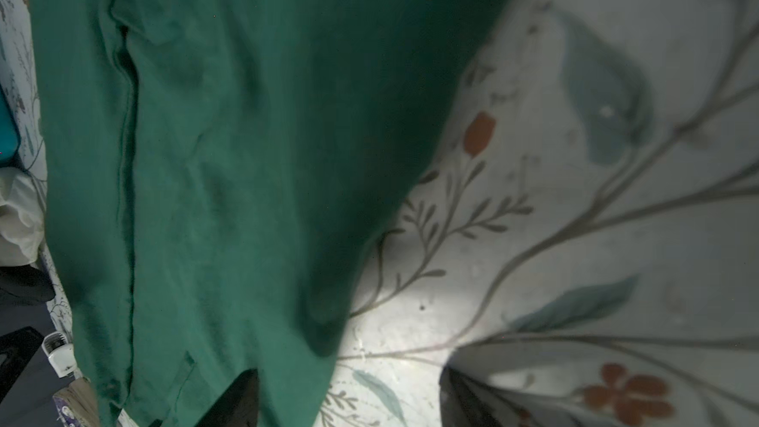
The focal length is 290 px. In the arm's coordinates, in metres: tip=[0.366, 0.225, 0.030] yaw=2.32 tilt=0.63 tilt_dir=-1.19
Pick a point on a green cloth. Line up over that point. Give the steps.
Green cloth: at (245, 100)
Going straight down, the gripper lands at: (374, 353)
Error right in the image: about -0.038 m
Error up in the image: about 0.085 m
Image right, in the arm's axes = (cos(yaw), sin(yaw)) = (cos(2.32), sin(2.32)) = (-0.681, 0.732)
Image up, in the arm's axes = (-sin(yaw), cos(yaw)) = (-0.732, -0.681)
Move = error right * image right + error up * image up = -0.038 * (-0.681, 0.732) + 0.085 * (-0.732, -0.681) = (-0.036, -0.086) m
New position = tip + move = (0.366, 0.225) + (-0.036, -0.086) = (0.330, 0.139) m
Distance to move = sqrt((-0.036)^2 + (-0.086)^2) = 0.093 m
Lined up before moving (within 0.02 m)? 0.093 >= 0.02, so no
